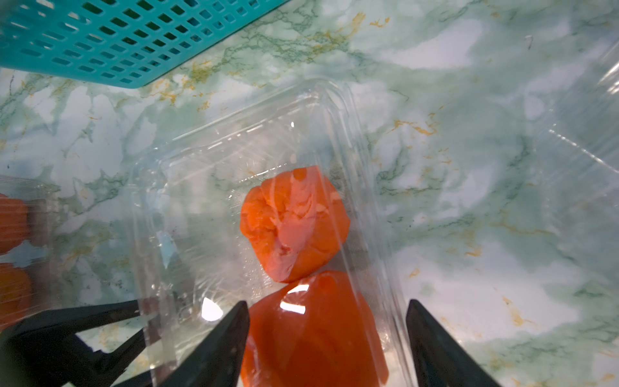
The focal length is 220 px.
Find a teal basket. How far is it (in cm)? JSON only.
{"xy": [110, 42], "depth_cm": 14.9}
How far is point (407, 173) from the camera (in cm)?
15.2
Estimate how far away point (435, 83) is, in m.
0.15
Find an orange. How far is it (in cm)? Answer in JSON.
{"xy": [295, 222], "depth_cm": 12.5}
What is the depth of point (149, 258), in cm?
19.6
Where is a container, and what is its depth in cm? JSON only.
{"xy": [192, 180], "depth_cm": 19.1}
